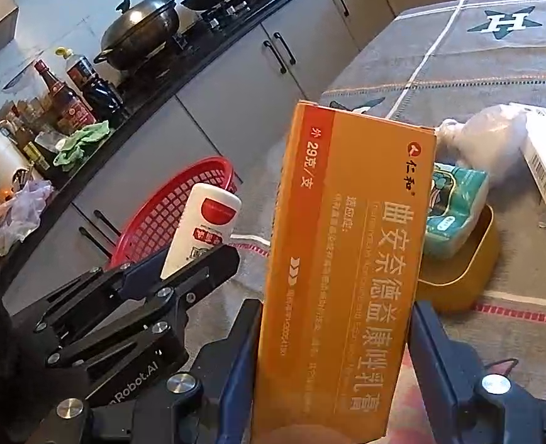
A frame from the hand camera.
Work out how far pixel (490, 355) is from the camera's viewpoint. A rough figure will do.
17 centimetres
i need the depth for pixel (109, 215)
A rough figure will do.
91 centimetres
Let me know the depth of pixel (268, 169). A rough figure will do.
42 centimetres
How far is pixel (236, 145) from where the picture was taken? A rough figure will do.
114 centimetres
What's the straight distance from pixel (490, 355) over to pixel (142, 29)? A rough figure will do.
126 centimetres
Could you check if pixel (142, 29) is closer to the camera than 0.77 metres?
No
